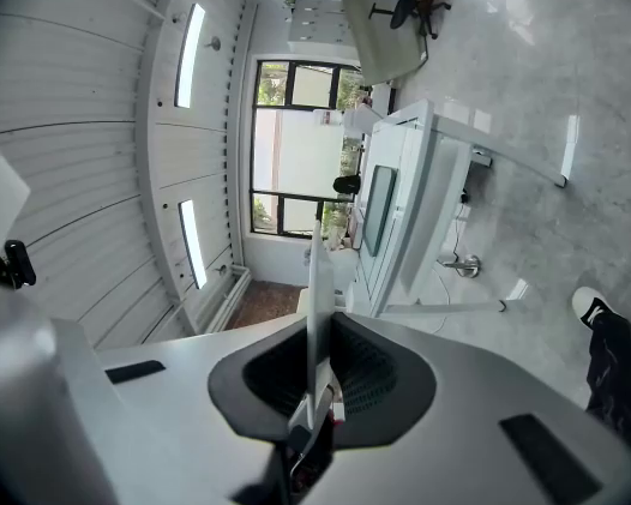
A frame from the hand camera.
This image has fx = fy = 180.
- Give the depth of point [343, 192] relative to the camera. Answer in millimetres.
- about 3235mm
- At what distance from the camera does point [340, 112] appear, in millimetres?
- about 2294mm
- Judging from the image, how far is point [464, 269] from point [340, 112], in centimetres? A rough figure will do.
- about 272cm
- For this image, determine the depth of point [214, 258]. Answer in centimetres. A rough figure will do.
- about 329cm
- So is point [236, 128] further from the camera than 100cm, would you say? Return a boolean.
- true
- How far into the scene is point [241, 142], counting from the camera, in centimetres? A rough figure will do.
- about 289cm
